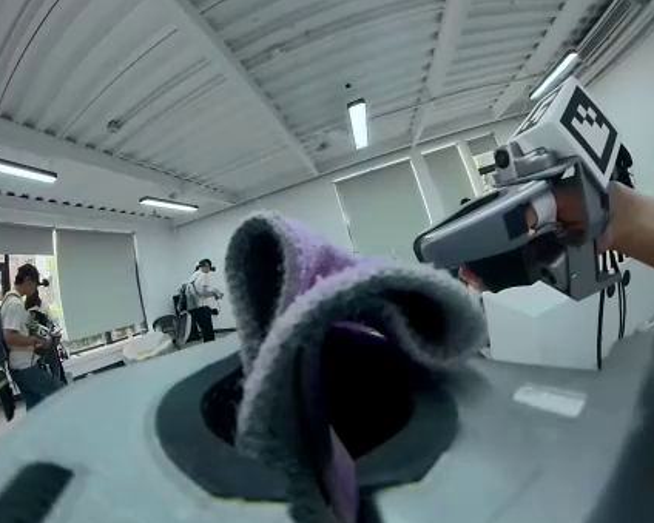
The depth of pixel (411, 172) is 431.5 centimetres.
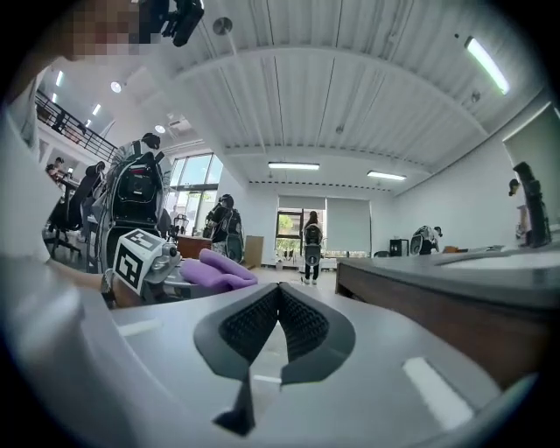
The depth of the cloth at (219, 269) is 19.3 centimetres.
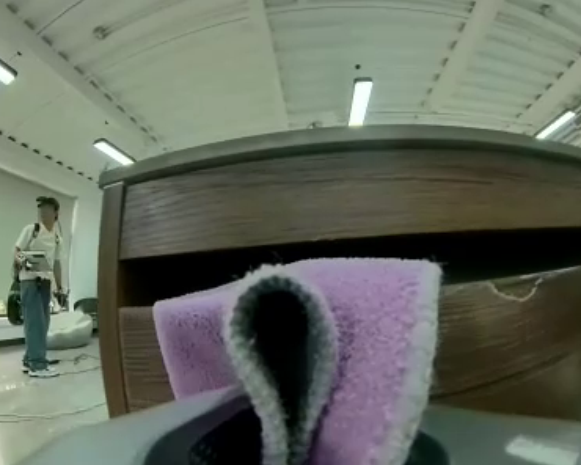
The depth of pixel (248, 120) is 316.6 centimetres.
